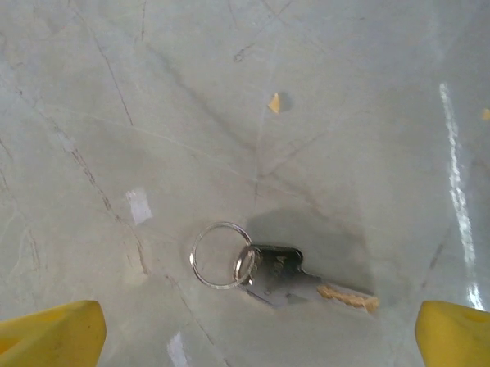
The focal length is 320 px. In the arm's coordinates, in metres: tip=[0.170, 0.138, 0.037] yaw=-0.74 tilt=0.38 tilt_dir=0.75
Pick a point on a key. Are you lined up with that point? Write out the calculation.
Key: pixel (277, 278)
Spot straight below the gripper: (257, 290)
Gap right in the picture ≈ 0.007 m
Gap up in the picture ≈ 0.005 m
Picture right, in the arm's axes = (cos(yaw), sin(yaw)) = (cos(-0.74), sin(-0.74)) = (0.738, -0.674)
Picture up, in the arm's axes = (-sin(yaw), cos(yaw)) = (0.674, 0.738)
Move = gap right × picture right + gap up × picture up = 0.007 × (0.738, -0.674) + 0.005 × (0.674, 0.738) = (0.009, -0.001) m
Target = tip + move = (0.170, 0.138) + (0.009, -0.001) = (0.179, 0.137) m
Distance to move = √(0.009² + (-0.001)²) = 0.009 m
Lined up (within 0.02 m)? 0.009 < 0.02, so yes
